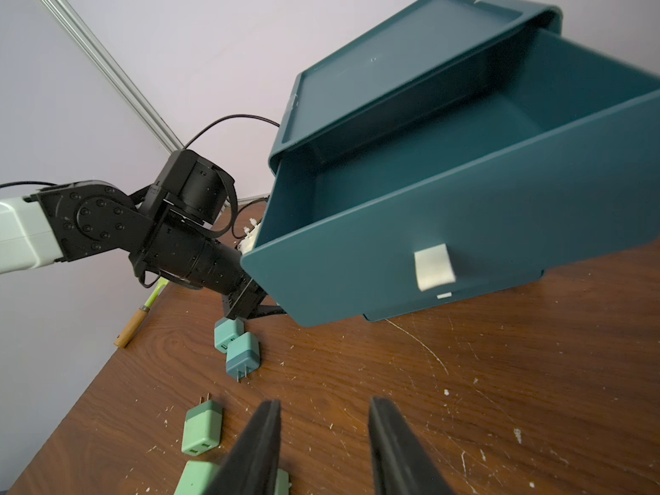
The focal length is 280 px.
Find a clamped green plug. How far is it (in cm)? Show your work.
Pixel: (204, 416)
Opposite edges: (185, 423), (220, 427)
Apparent size = sqrt((220 - 185)^2 + (427 - 423)^2) = 35 px
True size ≈ 4.6 cm
Depth = focal length * true size / apparent size = 280 * 4.6 / 35 = 36.8 cm
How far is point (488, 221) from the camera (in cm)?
12.6
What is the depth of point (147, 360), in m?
0.542
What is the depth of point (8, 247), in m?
0.230
